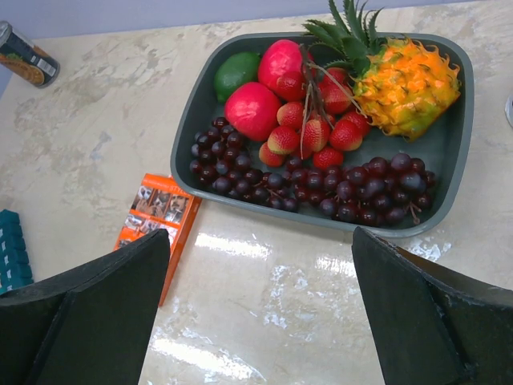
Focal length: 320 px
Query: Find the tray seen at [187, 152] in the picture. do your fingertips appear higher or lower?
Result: lower
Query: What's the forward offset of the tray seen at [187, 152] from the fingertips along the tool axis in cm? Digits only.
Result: 26
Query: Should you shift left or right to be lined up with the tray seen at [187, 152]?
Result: left
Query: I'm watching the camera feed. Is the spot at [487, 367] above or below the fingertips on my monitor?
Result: below
